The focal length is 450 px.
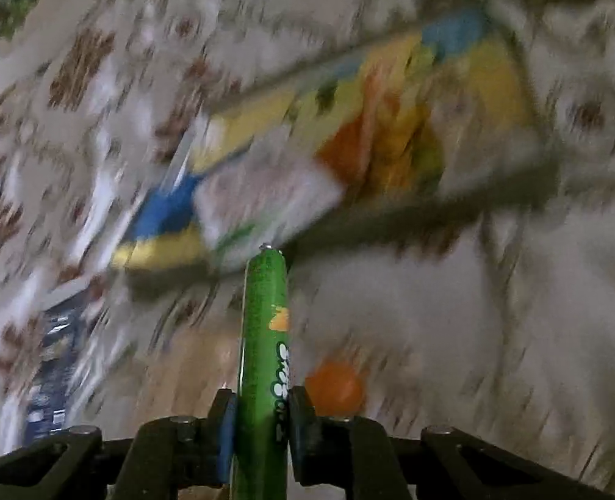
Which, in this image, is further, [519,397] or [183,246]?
[183,246]

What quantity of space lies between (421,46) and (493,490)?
0.438 meters

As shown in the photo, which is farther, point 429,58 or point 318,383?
point 429,58

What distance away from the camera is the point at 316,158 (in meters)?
0.341

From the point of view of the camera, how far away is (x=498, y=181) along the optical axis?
9.41 inches

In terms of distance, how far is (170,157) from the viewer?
0.542 m

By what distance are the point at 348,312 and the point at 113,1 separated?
0.726m

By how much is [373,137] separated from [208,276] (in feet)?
0.534

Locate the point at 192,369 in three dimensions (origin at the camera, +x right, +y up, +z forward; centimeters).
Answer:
(-7.3, -7.6, 27.9)

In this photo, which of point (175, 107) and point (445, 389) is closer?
point (445, 389)

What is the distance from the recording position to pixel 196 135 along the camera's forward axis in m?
0.520

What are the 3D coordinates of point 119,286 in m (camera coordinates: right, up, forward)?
(-0.179, -0.033, 0.411)

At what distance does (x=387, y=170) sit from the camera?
32.3cm

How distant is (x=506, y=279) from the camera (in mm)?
220

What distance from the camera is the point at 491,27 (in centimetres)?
36.9

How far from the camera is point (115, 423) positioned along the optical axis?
0.963ft

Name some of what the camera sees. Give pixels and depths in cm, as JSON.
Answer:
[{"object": "stiffer green stick pack", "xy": [266, 357], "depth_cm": 13.7}]

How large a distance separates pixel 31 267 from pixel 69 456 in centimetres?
51.3
